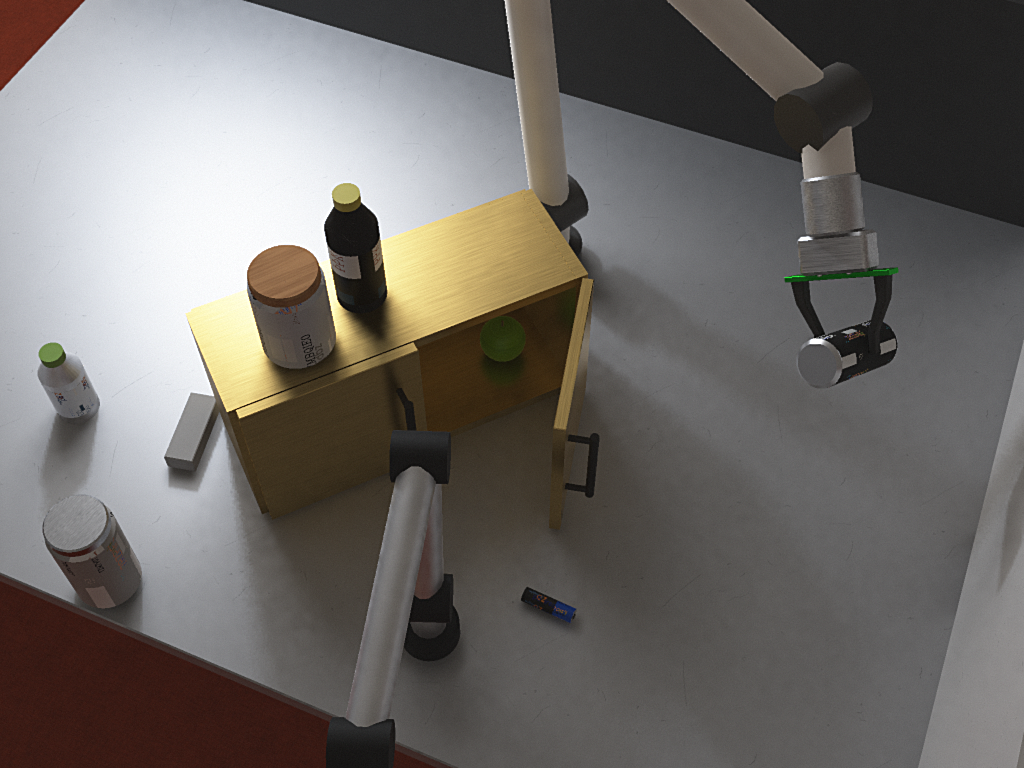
The distance between the lens and the surface at column 913, row 710 is 1.45 m.
The range from the camera to the surface at column 1015, row 187 is 1.81 m.
The camera is separated from the bottle seen at column 67, row 384 by 1.60 m.
The segment joining the bottle seen at column 67, row 384 and the can seen at column 844, row 355 has a length of 0.94 m.
